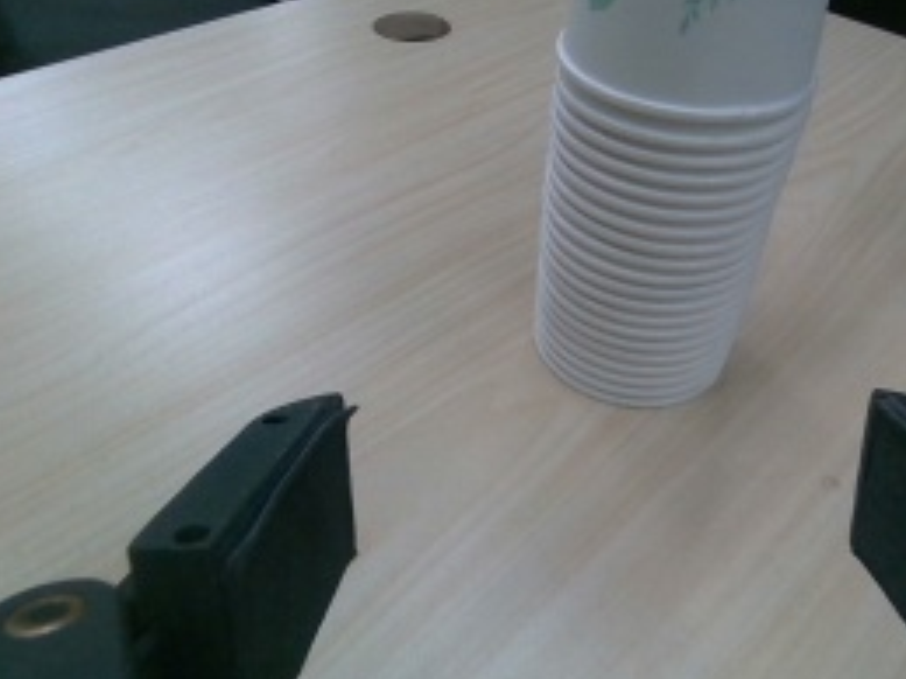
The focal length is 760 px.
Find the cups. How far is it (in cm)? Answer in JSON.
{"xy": [676, 197], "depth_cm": 20.3}
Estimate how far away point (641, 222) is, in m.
0.211
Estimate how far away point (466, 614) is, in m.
0.207
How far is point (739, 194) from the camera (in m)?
0.205
